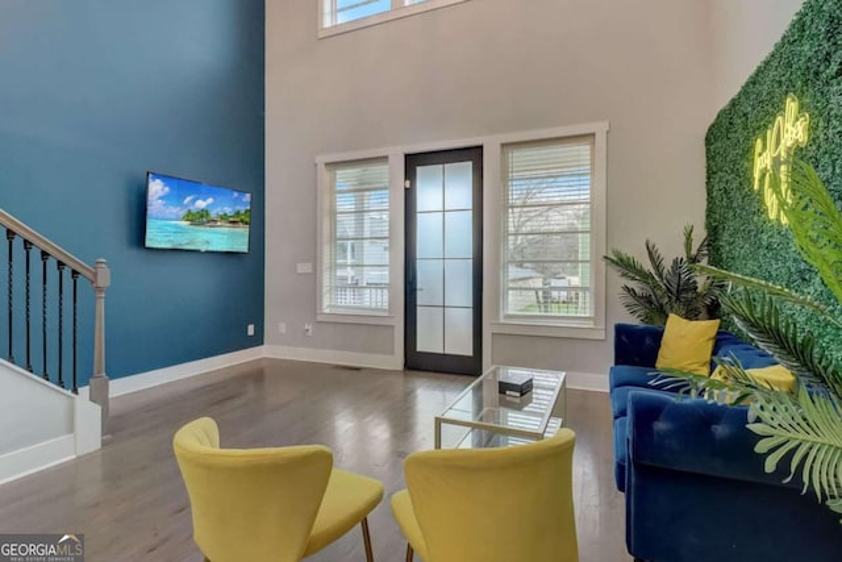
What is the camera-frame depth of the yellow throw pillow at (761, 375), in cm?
155.5
